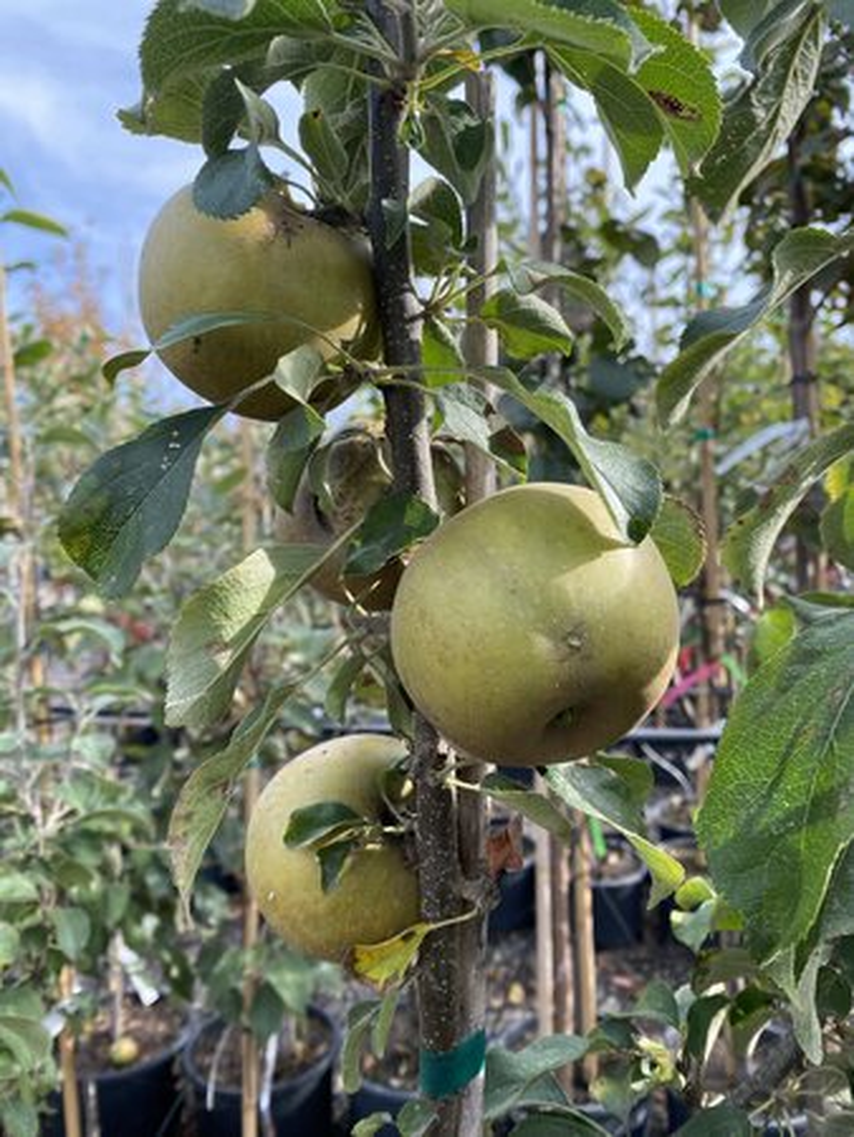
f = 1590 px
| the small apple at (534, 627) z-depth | 15.5 inches |
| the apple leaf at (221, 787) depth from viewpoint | 16.7 inches |
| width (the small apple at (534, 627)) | 2.8 inches |
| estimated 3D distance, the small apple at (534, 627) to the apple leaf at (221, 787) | 3.8 inches |
